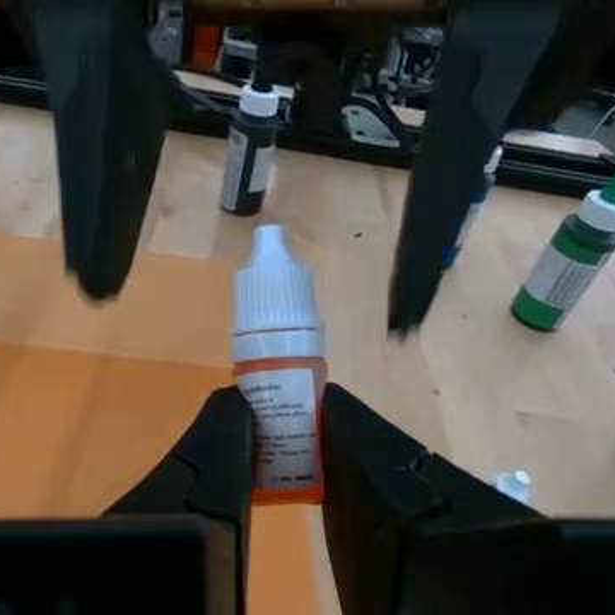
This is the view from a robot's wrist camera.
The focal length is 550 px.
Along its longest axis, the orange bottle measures 5.0 cm.
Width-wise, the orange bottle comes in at 1.6 cm.
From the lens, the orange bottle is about 9.5 cm away.
